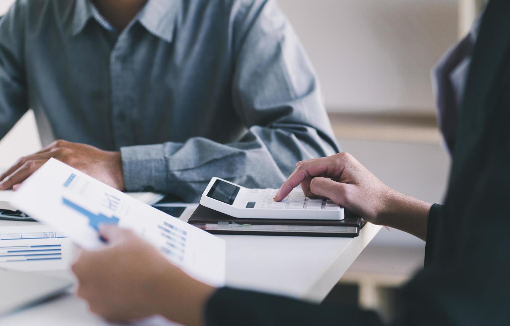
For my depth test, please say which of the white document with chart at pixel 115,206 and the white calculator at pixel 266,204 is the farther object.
the white calculator

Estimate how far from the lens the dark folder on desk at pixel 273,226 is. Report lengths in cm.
~102.8 cm

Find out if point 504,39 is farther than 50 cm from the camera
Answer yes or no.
yes

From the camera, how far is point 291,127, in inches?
~55.4 in

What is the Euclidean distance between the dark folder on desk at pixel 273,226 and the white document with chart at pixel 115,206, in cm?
~23.0 cm

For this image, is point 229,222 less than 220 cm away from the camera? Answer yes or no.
yes

